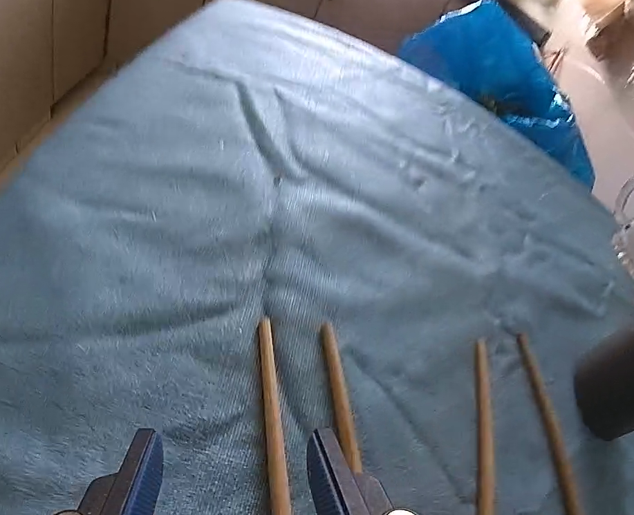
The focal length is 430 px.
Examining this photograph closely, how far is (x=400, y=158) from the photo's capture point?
0.339 metres

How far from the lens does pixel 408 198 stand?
0.305 meters

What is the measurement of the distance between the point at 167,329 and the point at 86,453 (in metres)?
0.064

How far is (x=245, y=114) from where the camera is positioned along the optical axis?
0.292 m

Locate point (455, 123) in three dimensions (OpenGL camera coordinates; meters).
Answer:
(0.158, 0.153, -0.445)

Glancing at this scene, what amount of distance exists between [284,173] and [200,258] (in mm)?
91

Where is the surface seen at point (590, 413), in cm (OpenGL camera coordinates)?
(21.1, -10.1, -25.4)

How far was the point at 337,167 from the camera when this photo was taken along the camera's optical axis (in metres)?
0.293

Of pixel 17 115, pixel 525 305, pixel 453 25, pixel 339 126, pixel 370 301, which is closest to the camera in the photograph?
pixel 370 301

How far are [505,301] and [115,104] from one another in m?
0.299

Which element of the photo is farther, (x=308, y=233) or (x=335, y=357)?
(x=308, y=233)

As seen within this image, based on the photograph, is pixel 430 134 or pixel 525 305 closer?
pixel 525 305

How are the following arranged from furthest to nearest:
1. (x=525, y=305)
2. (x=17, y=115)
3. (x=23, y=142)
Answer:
1. (x=23, y=142)
2. (x=17, y=115)
3. (x=525, y=305)

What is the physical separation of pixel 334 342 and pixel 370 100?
273mm

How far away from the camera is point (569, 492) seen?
0.679 ft

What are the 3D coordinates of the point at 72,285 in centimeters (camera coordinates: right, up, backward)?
(-10.5, -1.0, -16.2)

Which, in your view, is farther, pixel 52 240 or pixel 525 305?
pixel 525 305

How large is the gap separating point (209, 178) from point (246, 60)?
0.568ft

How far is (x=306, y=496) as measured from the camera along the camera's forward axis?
151 millimetres

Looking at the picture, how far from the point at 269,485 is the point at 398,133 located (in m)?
0.309

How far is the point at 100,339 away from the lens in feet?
0.505

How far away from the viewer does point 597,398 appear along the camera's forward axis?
0.826 ft

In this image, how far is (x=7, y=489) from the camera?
0.103m
